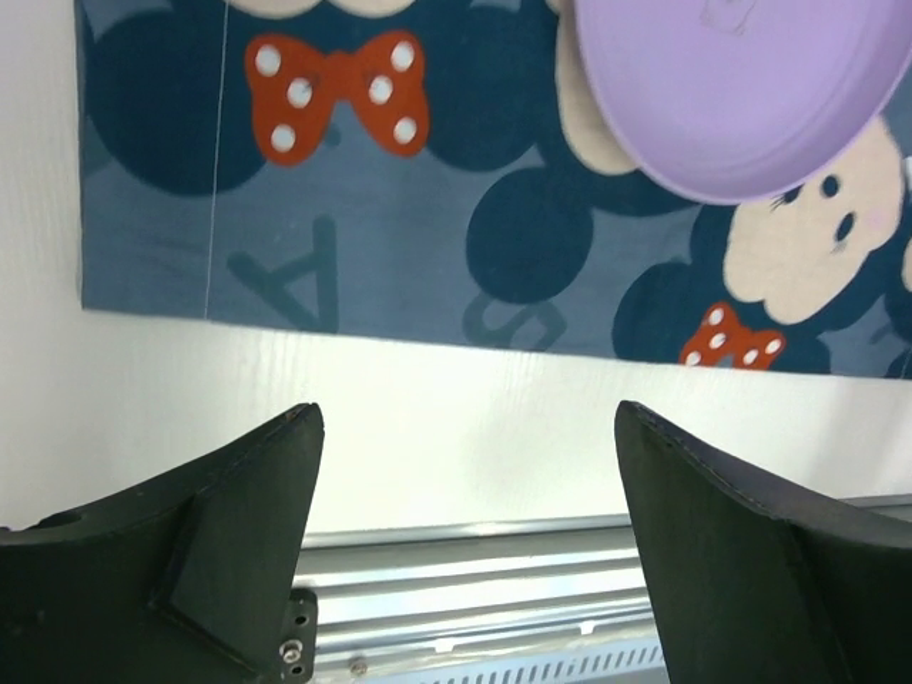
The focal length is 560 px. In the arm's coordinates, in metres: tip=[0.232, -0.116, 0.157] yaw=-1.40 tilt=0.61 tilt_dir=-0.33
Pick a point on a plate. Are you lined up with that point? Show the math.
Plate: at (733, 99)
Going straight down, the gripper lands at: (379, 290)
Error right in the image ≈ 0.190 m
Error up in the image ≈ 0.089 m
Image right, in the arm's axes = (cos(yaw), sin(yaw)) = (cos(-1.40), sin(-1.40)) = (0.170, -0.985)
Image up, in the arm's axes = (-sin(yaw), cos(yaw)) = (0.985, 0.170)
Move = error right · image right + error up · image up = 0.190 · (0.170, -0.985) + 0.089 · (0.985, 0.170) = (0.120, -0.172) m
Goal = tip + move = (0.232, -0.116) + (0.120, -0.172) = (0.352, -0.288) m
Length of the move = √(0.120² + (-0.172)²) = 0.210 m
Lined up (within 0.02 m)? 0.210 ≥ 0.02, so no
